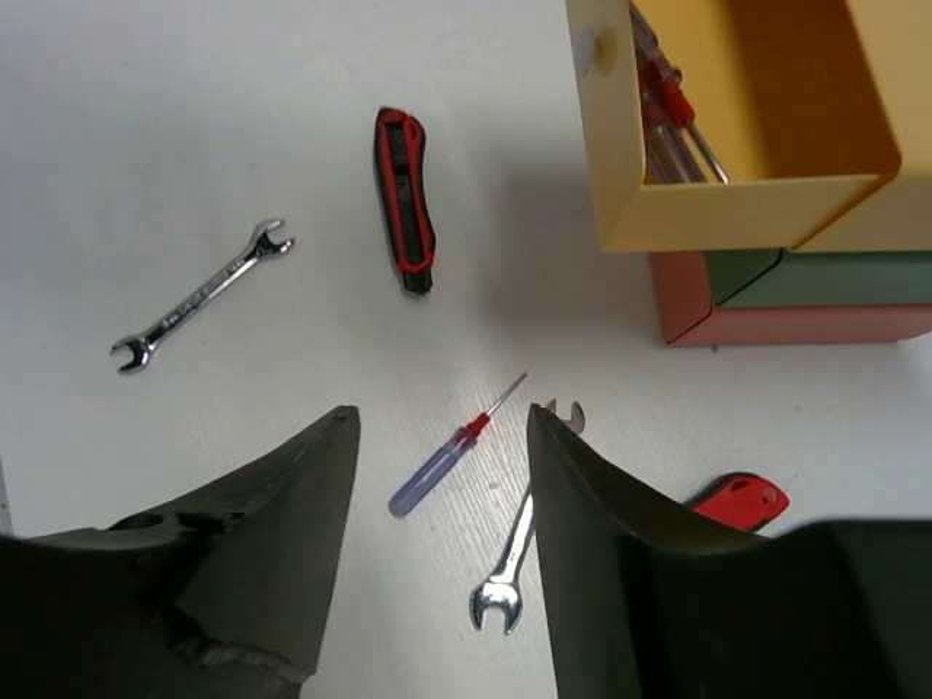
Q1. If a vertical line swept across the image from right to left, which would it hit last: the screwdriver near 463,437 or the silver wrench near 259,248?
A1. The silver wrench.

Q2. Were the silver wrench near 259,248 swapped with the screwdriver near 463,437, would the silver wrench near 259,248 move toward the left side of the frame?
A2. No.

